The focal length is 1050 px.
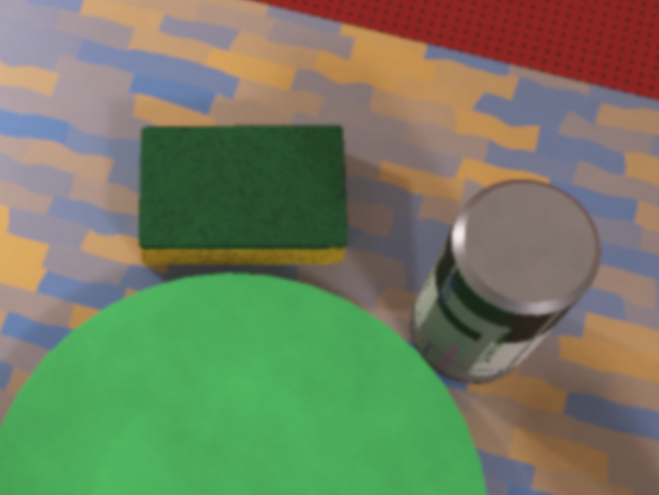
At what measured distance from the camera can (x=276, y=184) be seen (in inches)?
23.31

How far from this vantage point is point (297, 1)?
5.789ft

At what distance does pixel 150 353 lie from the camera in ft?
1.855

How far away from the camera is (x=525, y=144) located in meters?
0.649

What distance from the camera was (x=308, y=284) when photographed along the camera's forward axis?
0.581 meters

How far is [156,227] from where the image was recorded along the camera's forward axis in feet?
1.889

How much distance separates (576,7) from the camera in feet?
5.912

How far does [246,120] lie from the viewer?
2.096 feet

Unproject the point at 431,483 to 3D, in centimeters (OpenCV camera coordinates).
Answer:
(5.3, 12.3, 55.1)

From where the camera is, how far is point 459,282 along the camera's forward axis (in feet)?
1.608

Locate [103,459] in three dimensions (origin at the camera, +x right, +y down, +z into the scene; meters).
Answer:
(-0.120, 0.113, 0.547)
